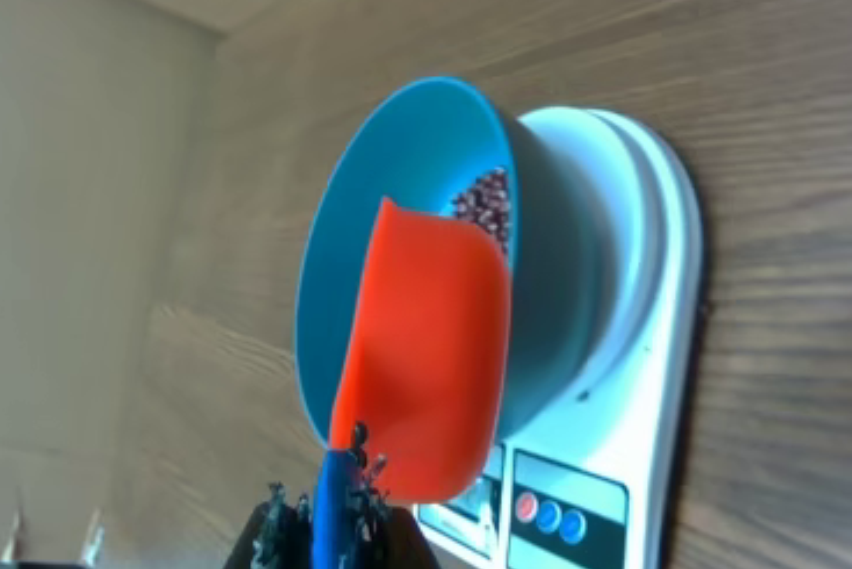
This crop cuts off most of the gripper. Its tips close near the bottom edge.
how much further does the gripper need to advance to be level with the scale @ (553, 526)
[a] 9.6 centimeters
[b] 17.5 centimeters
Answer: b
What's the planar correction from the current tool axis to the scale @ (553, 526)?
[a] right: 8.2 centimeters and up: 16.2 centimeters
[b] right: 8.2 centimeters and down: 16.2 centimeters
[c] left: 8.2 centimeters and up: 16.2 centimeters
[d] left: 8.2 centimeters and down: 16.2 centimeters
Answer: b
